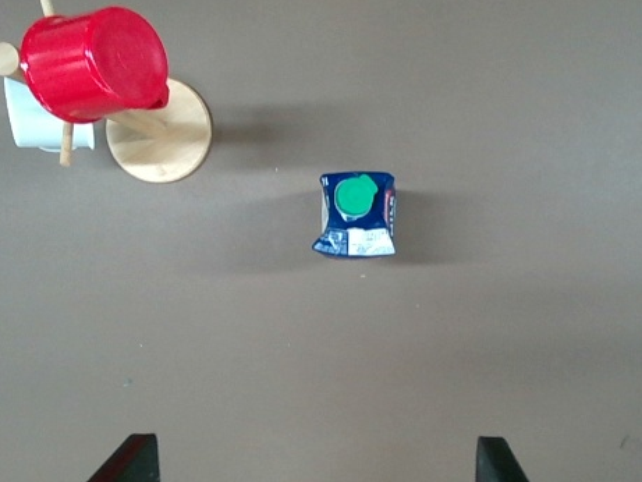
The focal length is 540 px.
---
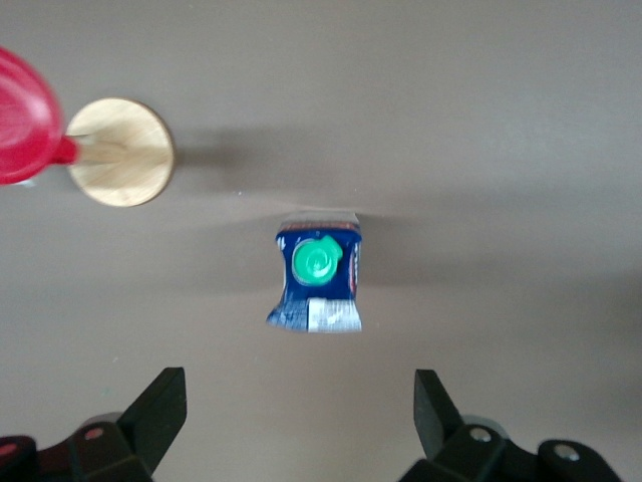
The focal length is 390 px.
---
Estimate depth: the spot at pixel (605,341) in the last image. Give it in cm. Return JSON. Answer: {"estimate_cm": 50.0}
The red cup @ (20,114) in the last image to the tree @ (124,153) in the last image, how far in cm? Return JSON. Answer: {"estimate_cm": 27.4}
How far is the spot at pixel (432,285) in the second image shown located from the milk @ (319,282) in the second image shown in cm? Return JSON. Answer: {"estimate_cm": 25.1}
